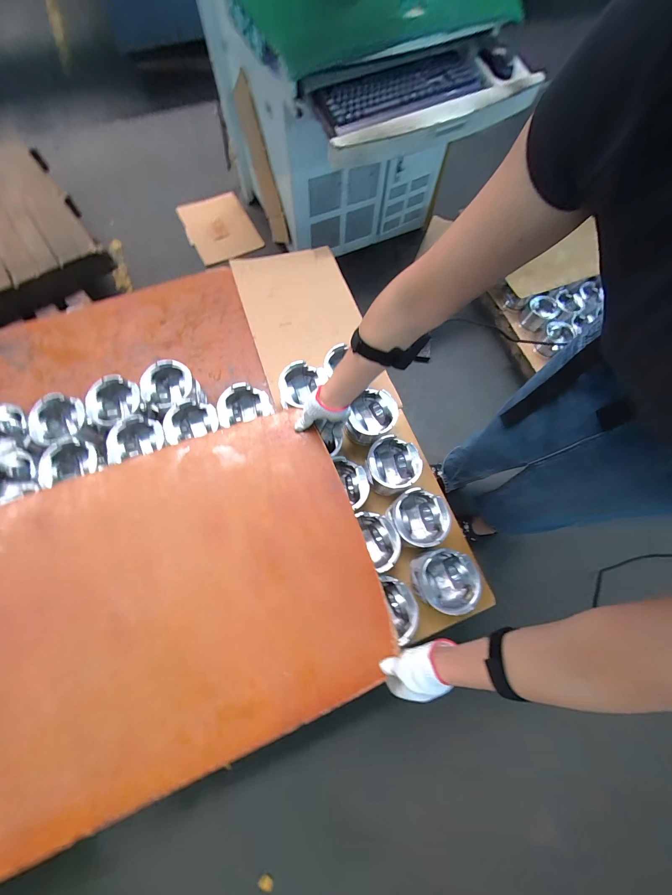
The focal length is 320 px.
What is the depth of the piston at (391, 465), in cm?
67.9
